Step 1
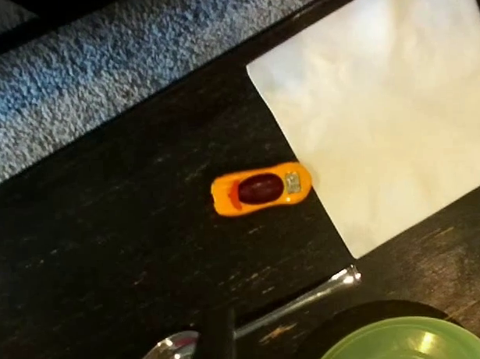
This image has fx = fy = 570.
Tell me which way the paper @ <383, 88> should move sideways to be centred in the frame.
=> Left
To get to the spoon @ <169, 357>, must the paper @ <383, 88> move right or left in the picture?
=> Left
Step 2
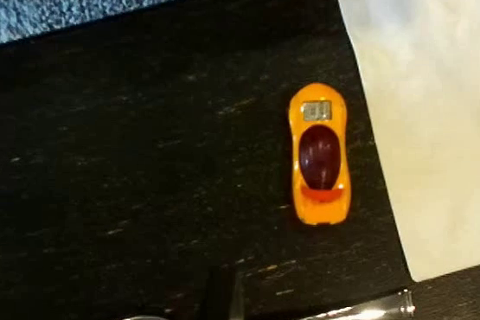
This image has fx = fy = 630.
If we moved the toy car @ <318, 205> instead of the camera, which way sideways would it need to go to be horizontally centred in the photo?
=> Left
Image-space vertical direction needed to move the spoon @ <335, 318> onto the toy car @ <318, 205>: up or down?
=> Up
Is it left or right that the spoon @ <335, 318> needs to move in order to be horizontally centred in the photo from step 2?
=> Left
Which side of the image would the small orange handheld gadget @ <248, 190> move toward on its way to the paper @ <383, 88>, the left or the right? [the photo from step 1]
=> Right
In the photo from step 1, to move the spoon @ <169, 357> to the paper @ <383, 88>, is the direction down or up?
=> Up
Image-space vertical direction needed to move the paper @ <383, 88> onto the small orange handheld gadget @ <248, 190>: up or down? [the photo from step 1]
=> Down
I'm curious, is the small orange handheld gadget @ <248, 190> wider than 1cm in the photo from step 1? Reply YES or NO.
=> YES
